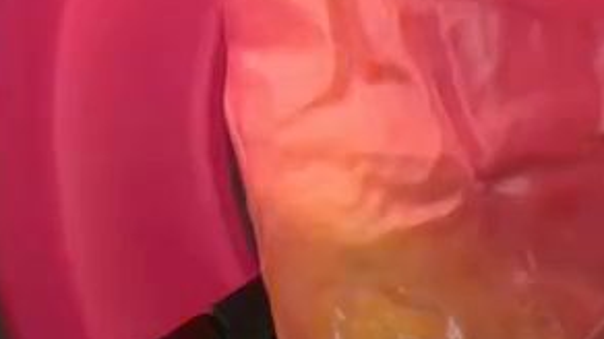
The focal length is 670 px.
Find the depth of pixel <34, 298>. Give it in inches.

3.8 inches

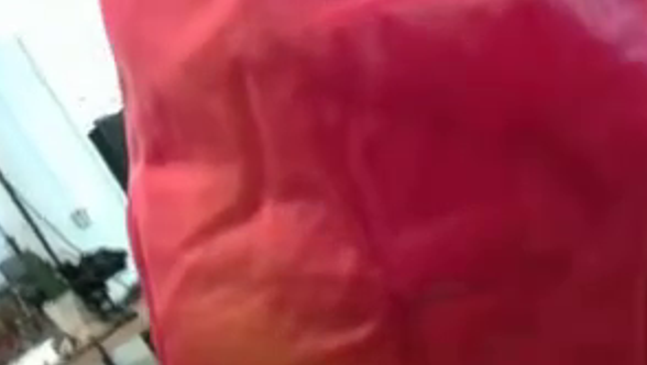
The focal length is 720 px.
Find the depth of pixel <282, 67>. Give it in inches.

2.5 inches

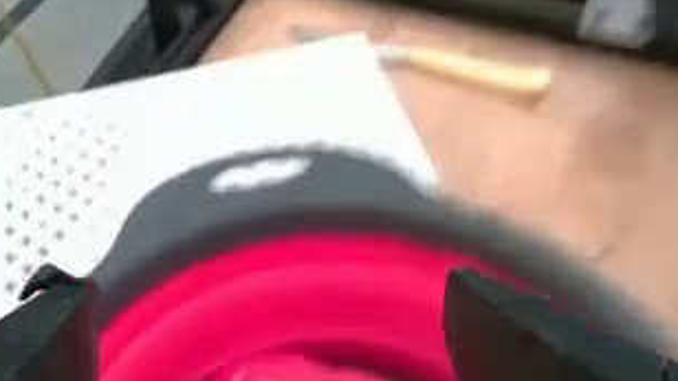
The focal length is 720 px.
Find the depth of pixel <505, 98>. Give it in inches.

22.9 inches

